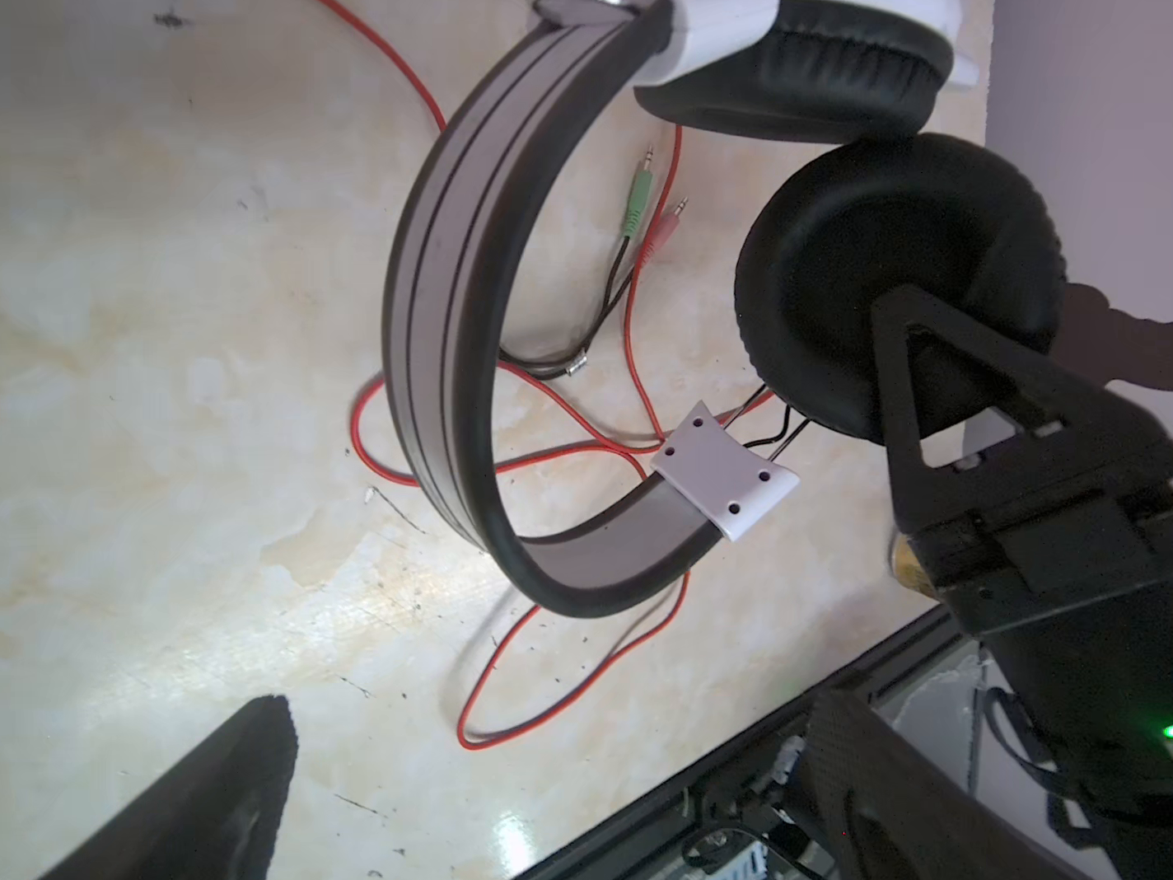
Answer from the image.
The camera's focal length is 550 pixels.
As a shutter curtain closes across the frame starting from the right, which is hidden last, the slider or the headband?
The headband
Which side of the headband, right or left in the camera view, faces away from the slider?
Left
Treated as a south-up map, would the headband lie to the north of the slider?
No
